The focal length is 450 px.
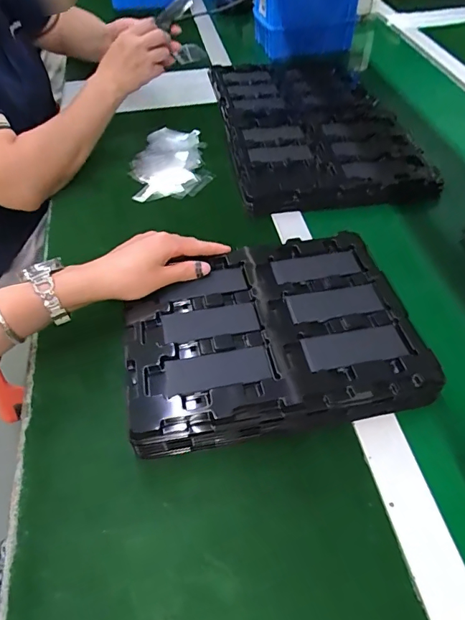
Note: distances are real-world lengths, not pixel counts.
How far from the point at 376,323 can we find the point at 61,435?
0.316 meters

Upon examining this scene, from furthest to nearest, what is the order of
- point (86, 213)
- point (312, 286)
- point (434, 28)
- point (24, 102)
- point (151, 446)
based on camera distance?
1. point (434, 28)
2. point (24, 102)
3. point (86, 213)
4. point (312, 286)
5. point (151, 446)

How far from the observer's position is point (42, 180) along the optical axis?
621 millimetres

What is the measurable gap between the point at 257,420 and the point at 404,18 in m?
1.111

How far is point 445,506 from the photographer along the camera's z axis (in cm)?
40.1

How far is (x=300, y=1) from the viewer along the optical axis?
917 millimetres

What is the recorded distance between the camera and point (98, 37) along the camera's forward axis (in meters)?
0.818

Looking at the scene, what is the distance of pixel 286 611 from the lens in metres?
0.317

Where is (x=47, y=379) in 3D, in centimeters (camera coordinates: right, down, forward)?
(-18.5, 6.9, 44.3)

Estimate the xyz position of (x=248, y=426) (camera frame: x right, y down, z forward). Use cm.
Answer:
(1.4, 9.8, 37.6)

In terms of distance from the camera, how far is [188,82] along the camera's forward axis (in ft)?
2.798

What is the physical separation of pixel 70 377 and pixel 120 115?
1.732 feet

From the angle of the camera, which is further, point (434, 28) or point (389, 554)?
point (434, 28)

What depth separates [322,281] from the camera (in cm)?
47.9

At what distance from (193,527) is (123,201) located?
49.8cm

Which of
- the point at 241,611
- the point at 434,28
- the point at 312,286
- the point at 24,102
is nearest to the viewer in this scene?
the point at 241,611

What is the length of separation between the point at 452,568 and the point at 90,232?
0.653 m

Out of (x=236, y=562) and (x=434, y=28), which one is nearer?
(x=236, y=562)

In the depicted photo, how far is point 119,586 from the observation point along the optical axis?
1.071ft

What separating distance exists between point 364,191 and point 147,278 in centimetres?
33.4

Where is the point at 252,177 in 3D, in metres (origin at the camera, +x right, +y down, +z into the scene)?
(0.030, -0.191, 0.643)

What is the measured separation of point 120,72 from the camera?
69.2cm
